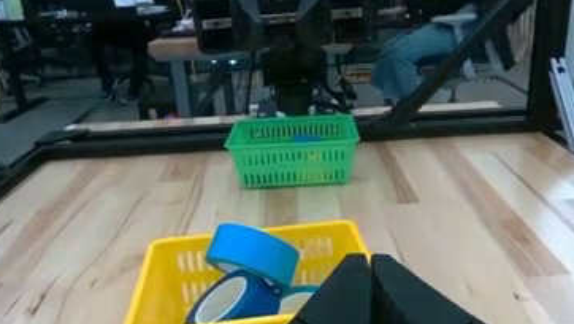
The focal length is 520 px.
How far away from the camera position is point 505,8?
68.0cm

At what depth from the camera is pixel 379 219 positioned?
513 mm

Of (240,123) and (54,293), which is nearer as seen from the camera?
(54,293)

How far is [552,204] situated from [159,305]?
40.6 centimetres

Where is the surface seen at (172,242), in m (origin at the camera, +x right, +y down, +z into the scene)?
(-0.083, 0.059, 0.381)

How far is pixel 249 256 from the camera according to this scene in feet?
1.073

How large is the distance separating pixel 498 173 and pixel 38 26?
4154 mm

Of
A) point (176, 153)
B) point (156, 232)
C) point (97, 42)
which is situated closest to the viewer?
point (156, 232)

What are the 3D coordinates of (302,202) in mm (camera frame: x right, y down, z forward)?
(18, 45, 568)

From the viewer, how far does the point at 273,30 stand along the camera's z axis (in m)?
0.540

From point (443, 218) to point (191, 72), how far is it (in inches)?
64.60

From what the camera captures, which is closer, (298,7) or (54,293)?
(54,293)

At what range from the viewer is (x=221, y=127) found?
794mm

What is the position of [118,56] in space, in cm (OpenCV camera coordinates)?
(-140.4, -87.8, 445.0)

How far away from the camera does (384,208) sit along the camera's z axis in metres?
0.536

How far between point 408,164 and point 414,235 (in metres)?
0.187

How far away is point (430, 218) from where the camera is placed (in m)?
0.508

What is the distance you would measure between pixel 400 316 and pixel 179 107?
197.1 centimetres

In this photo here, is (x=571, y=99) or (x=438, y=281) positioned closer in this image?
(x=438, y=281)

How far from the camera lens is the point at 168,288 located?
0.377m

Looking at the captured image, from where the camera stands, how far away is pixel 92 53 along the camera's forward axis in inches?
174.30

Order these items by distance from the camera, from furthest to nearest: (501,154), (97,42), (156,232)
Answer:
(97,42) → (501,154) → (156,232)

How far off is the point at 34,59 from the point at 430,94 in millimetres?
4657
